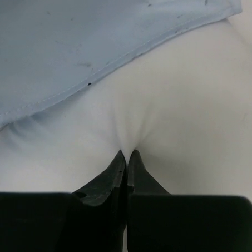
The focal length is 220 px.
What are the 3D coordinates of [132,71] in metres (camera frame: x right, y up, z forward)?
(0.006, 0.052, 0.205)

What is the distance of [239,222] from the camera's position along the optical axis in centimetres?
3.0

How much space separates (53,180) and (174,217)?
0.186m

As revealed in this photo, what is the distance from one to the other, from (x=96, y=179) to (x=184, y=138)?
13.0 cm

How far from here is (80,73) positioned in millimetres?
198

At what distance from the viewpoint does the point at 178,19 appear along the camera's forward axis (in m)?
0.206

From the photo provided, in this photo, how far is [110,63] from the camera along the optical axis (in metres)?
0.201

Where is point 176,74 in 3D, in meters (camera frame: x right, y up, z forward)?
(0.048, 0.049, 0.205)

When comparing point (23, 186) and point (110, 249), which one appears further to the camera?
point (23, 186)

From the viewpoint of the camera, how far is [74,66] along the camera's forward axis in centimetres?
20.0

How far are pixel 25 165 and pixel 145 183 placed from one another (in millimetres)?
156

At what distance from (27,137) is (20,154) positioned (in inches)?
0.68

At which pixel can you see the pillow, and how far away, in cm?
(205, 118), 20.3 cm

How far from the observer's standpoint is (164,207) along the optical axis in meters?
0.032

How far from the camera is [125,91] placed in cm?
20.3

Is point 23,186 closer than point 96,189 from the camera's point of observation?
No

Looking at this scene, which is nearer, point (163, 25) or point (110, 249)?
point (110, 249)

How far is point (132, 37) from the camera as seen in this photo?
0.203 metres
